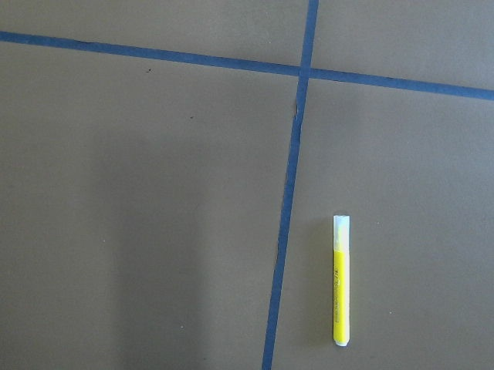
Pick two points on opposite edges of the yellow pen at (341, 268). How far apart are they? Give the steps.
Actual size ≈ 13.4 cm
Endpoints: (341, 215), (341, 345)
Size in the image = 345 - 215 = 130 px
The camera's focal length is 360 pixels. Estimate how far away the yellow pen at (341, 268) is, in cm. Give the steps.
Depth = focal length · actual size / size in the image = 360 · 13.4 / 130 = 37.1 cm
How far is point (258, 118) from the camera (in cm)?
37.0
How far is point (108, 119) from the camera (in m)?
0.371
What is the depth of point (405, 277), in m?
0.373
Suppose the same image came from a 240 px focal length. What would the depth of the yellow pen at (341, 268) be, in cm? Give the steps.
Depth = focal length · actual size / size in the image = 240 · 13.4 / 130 = 24.7 cm
